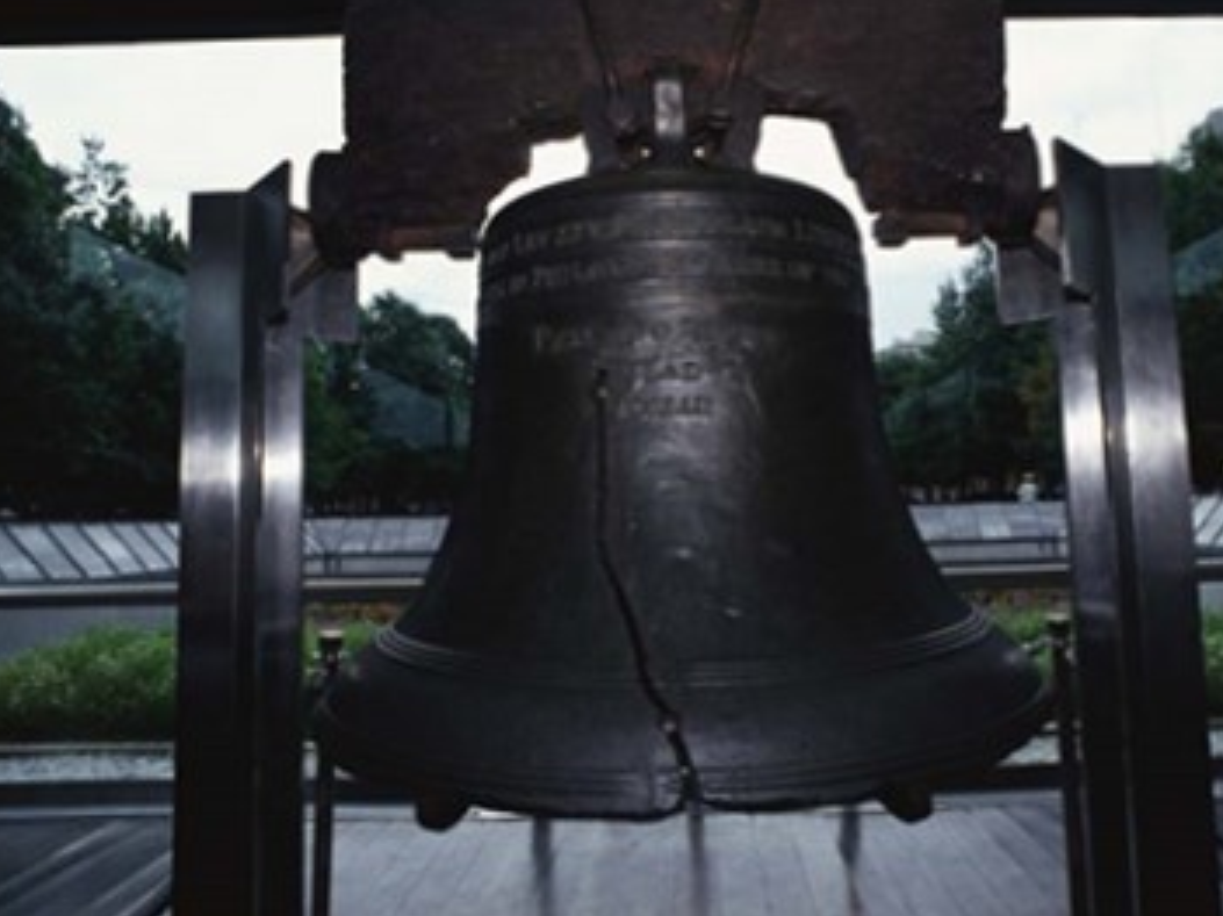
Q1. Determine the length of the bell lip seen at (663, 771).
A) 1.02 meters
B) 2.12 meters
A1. A

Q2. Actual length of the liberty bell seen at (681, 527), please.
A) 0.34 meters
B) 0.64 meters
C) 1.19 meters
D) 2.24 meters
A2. C

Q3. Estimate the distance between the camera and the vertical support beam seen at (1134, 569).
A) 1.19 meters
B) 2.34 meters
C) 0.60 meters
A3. B

